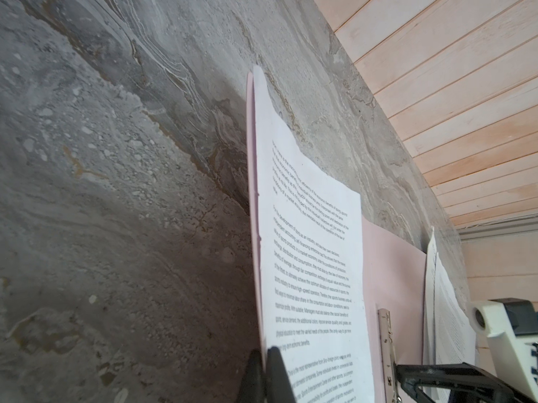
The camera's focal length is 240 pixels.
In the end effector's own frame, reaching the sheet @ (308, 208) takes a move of 0.04 meters to the right, 0.00 meters up and 0.13 meters forward.
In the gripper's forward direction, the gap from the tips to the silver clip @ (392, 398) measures 0.10 meters.
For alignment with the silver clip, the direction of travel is right.
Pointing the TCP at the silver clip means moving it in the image down.
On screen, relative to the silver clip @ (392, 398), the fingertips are higher.
